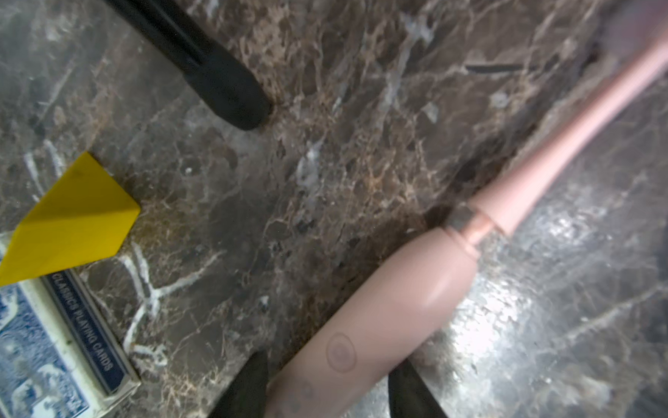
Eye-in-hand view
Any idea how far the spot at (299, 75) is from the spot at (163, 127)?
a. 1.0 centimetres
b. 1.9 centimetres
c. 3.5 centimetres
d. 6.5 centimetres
d

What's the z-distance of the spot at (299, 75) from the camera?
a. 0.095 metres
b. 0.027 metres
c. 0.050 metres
a

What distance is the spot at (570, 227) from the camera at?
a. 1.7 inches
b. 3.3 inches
b

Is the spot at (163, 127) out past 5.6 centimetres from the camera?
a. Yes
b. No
a

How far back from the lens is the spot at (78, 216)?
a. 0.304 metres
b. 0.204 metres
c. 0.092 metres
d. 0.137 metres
c

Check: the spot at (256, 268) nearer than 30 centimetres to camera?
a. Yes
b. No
a

